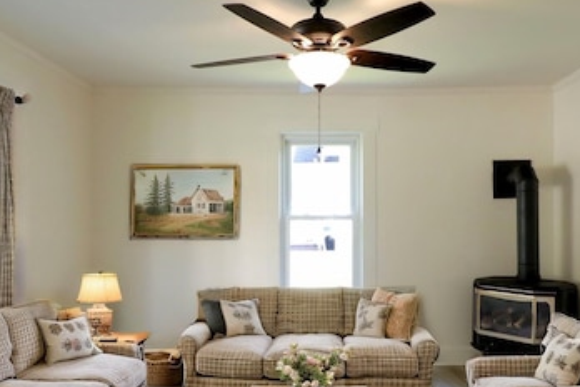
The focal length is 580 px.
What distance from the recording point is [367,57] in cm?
331

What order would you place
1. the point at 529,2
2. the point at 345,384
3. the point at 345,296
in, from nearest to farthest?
the point at 529,2, the point at 345,384, the point at 345,296

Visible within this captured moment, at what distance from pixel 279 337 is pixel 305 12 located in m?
2.74

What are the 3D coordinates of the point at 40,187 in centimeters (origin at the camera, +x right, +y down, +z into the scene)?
(-211, -4, 499)

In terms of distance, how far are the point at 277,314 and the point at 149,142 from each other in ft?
7.29

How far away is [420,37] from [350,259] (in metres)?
2.54

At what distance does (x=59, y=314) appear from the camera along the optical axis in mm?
4373

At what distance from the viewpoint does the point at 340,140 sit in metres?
6.08

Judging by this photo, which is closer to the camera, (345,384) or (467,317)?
(345,384)

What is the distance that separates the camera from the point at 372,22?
288 centimetres

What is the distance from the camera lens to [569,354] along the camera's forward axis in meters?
3.32

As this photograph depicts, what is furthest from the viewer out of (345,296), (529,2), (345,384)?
(345,296)

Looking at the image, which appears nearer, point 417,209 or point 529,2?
point 529,2

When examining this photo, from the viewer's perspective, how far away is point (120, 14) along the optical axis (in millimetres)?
3896

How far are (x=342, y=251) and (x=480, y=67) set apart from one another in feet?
7.36

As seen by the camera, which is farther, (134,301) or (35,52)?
(134,301)

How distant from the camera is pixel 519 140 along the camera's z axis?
5.89 m

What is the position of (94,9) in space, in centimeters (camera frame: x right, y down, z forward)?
(-125, -117, 381)

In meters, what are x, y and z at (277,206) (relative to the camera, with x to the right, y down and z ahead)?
(-0.12, 0.13, 5.92)

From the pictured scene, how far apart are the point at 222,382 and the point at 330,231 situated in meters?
2.20

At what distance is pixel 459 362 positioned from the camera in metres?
5.75

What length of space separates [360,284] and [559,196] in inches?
85.9

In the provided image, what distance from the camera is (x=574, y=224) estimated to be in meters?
5.48
